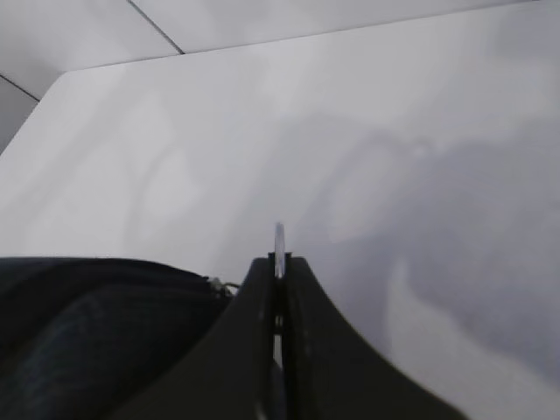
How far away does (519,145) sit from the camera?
7.68 inches

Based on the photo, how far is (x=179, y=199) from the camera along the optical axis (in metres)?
0.314

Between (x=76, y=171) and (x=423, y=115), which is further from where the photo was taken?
(x=76, y=171)

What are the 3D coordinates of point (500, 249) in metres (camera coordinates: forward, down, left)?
(0.178, 0.023, -0.090)

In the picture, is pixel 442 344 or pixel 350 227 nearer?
pixel 442 344

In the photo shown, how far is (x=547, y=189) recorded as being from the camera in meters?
0.179

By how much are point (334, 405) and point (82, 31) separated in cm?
56.4

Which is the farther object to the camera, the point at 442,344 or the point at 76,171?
the point at 76,171

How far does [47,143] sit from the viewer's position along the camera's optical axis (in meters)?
0.508

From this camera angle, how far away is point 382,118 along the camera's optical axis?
0.247 meters

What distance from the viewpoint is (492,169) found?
19.7 cm

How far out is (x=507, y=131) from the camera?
202 mm

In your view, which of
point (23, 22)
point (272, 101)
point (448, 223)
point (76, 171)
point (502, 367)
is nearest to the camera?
point (502, 367)

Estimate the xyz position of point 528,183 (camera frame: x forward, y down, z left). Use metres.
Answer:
(0.185, -0.005, -0.105)

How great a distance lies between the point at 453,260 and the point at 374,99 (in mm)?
113

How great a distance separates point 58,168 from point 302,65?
0.296 meters

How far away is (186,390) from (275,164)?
222mm

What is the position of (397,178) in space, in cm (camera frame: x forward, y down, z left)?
(22.2, -0.8, -6.0)

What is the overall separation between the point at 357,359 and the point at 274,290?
1.18 inches

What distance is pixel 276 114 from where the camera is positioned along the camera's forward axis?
303mm

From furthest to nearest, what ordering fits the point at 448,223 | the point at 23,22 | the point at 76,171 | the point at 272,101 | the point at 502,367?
the point at 23,22 > the point at 76,171 > the point at 272,101 > the point at 448,223 > the point at 502,367

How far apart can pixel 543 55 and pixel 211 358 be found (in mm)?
217

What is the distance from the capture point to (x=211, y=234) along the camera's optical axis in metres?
0.277
